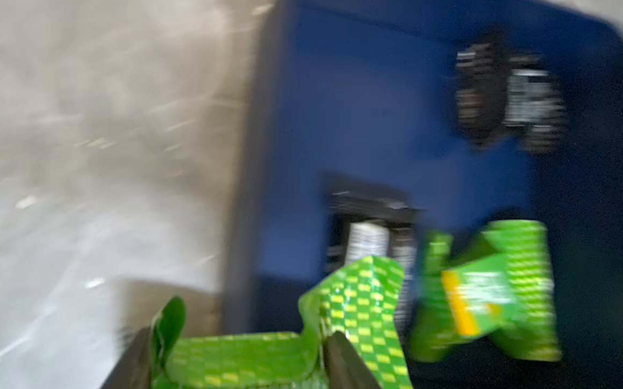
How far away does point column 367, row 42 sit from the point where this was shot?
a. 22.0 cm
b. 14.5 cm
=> a. 22.0 cm
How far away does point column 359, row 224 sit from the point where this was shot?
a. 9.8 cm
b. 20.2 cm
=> b. 20.2 cm
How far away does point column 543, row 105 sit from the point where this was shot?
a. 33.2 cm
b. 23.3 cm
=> b. 23.3 cm
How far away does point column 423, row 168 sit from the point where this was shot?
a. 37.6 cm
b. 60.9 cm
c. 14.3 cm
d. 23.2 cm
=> d. 23.2 cm
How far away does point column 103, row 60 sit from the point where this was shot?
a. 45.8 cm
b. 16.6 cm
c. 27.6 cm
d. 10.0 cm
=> b. 16.6 cm
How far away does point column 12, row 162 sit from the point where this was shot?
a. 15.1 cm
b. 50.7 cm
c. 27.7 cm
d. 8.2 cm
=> a. 15.1 cm
